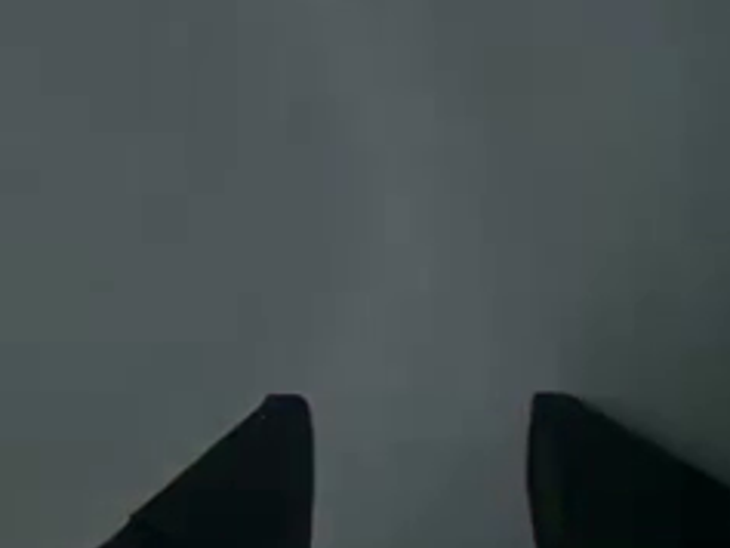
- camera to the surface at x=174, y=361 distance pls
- The depth is 5.8 inches.
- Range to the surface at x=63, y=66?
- About 5.3 inches.
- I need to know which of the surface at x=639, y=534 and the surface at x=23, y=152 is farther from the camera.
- The surface at x=23, y=152, by depth.
